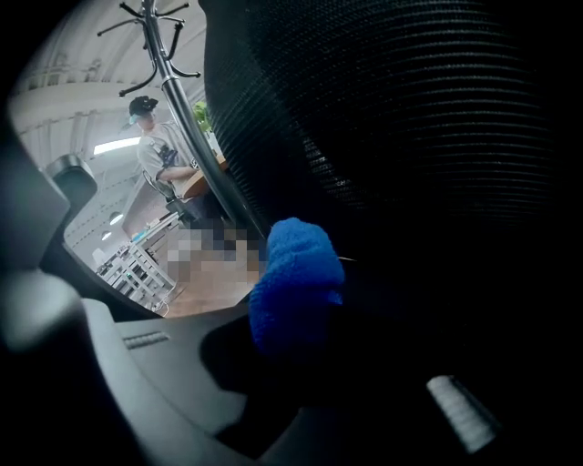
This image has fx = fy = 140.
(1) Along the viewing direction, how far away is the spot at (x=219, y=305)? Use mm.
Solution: 891
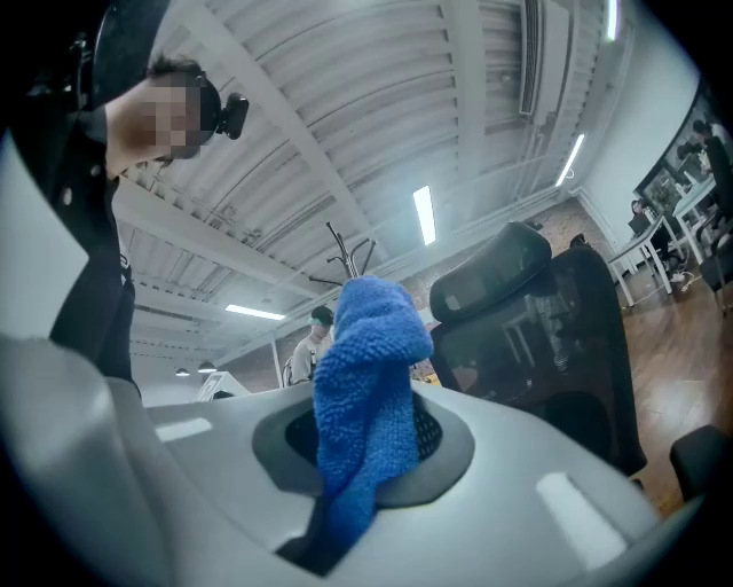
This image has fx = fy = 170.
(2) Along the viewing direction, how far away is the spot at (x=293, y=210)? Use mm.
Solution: 1890
